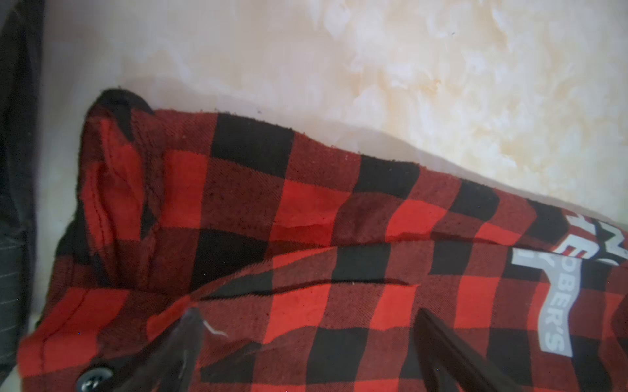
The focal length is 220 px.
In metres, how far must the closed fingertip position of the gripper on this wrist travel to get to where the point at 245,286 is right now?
0.038

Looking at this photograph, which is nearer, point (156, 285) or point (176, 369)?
point (176, 369)

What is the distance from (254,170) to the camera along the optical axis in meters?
0.111

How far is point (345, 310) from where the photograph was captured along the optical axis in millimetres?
139

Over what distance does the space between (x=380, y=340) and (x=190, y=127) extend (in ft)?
0.556

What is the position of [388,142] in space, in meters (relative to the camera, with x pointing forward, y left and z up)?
(0.145, -0.054, 0.033)

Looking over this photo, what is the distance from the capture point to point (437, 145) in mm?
155

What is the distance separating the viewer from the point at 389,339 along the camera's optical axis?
0.503ft

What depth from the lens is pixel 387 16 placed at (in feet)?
0.432

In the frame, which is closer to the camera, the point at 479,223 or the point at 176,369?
the point at 176,369

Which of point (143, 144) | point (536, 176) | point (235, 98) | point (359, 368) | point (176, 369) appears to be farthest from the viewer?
point (536, 176)

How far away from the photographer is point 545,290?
0.179 metres

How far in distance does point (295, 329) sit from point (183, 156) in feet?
0.355

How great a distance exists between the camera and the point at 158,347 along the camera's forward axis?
0.233ft

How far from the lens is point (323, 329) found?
0.137 m

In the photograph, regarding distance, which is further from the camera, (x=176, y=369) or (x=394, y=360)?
(x=394, y=360)

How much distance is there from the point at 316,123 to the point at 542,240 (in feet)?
0.656

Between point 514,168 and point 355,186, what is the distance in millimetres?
149

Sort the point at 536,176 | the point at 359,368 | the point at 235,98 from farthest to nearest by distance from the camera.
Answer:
1. the point at 536,176
2. the point at 359,368
3. the point at 235,98

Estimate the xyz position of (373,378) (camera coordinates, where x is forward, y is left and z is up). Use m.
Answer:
(0.151, -0.046, -0.118)

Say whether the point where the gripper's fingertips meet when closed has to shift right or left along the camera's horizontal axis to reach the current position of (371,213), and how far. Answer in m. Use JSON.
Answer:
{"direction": "right", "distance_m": 0.039}

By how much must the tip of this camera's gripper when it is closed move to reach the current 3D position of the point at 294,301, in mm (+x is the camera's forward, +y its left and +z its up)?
(32, 6, -6)

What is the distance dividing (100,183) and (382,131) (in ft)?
0.504

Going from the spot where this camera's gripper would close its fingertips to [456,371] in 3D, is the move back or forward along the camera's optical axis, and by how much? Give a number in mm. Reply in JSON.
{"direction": "back", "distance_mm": 27}

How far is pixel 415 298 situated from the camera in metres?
0.154

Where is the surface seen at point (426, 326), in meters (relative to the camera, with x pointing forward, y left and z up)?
(0.084, -0.046, -0.047)

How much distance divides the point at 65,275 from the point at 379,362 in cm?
18.4
